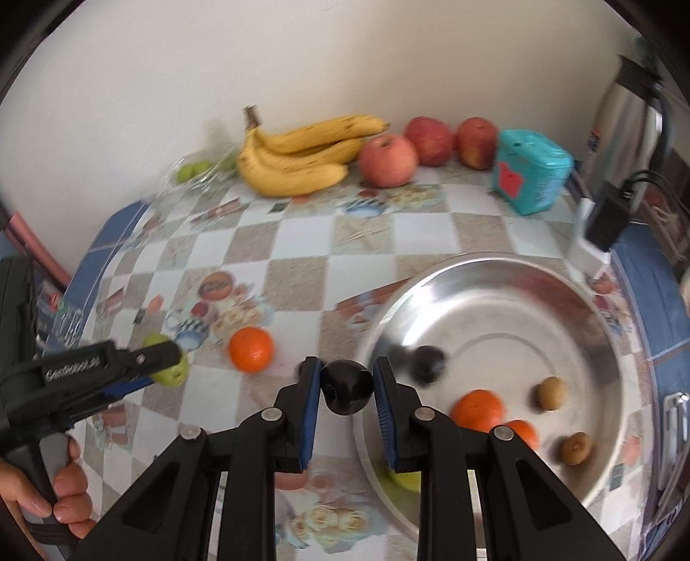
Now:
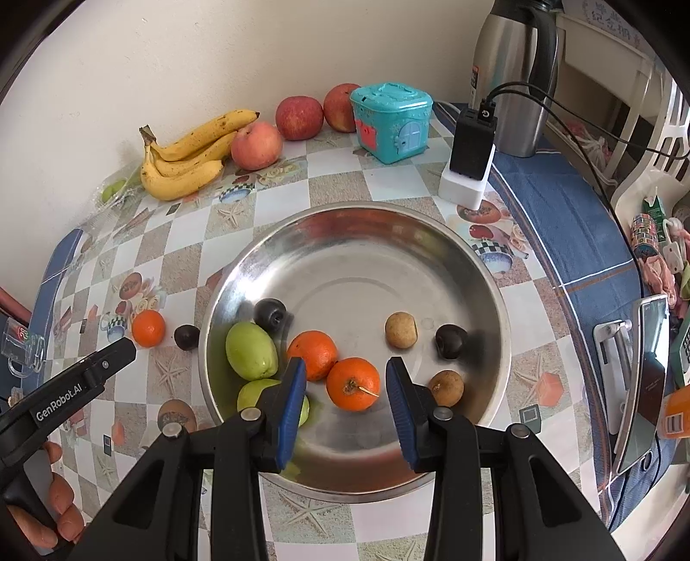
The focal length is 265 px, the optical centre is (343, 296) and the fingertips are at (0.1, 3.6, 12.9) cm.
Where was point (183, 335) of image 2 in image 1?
[311, 369]
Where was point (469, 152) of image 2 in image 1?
[607, 227]
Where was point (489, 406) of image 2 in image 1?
[607, 467]
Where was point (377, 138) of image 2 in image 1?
[522, 188]
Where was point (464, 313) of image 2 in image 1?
[592, 380]
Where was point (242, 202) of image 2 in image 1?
[376, 221]
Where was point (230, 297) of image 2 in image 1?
[386, 336]
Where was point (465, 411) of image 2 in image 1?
[586, 469]
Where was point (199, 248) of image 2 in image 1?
[323, 263]
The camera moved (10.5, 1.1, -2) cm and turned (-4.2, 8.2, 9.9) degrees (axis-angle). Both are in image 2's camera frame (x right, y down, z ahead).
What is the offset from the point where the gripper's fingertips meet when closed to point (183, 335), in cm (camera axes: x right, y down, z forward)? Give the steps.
Same point in image 1: (311, 369)
Lens distortion: too large to triangulate
Depth ≈ 20.6 cm
Right of the camera ≈ -14.5 cm
Down from the camera ≈ 3.4 cm
Offset = (right, down, depth) - fingertips = (-14.5, 3.4, 20.6) - (0.1, 3.6, 12.9) = (-14.6, -0.2, 7.7) cm
Would the fingertips close on that exact spot? no
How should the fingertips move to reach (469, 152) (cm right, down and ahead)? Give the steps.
Same point in image 1: (607, 227)
Lens distortion: too large to triangulate
Depth ≈ 20.6 cm
Right of the camera ≈ 12.0 cm
Down from the camera ≈ -13.8 cm
Offset = (right, down, depth) - fingertips = (12.0, -13.8, 20.6) - (0.1, 3.6, 12.9) = (11.9, -17.4, 7.7) cm
Would the fingertips close on that exact spot? no
